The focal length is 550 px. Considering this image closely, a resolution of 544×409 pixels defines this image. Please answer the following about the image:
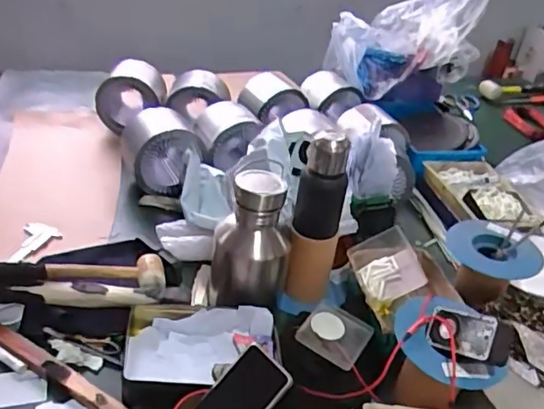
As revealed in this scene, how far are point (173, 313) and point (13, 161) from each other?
729mm

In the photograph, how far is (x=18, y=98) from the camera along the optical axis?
151.6 centimetres

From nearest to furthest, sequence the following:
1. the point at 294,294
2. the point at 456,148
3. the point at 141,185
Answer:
the point at 294,294 < the point at 141,185 < the point at 456,148

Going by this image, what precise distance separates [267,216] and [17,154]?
81.6 cm

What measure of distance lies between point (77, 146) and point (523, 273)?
102.4 centimetres

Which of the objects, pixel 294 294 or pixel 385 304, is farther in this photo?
pixel 294 294

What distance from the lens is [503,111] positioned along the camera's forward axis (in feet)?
5.689

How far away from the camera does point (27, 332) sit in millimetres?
810

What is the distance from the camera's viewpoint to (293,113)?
1285 mm

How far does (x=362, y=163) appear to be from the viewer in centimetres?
103.1

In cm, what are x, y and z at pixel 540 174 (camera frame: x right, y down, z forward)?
(58.4, -6.4, 123.8)

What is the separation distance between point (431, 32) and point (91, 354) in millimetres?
1090

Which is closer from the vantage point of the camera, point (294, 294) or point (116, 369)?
point (116, 369)

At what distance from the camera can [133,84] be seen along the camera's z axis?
136.0 cm

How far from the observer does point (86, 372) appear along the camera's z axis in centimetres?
78.5

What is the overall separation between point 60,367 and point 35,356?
4.9 cm

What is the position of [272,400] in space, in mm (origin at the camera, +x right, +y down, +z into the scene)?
(-1, 241, 668)

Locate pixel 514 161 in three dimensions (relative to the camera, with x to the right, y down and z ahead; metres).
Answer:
(0.563, -0.097, 1.321)

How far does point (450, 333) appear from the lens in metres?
0.725

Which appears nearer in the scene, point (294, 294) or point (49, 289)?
point (49, 289)

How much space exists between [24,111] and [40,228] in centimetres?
53.3

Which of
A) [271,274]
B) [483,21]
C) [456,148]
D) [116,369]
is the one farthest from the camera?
[483,21]

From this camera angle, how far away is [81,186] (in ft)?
4.247
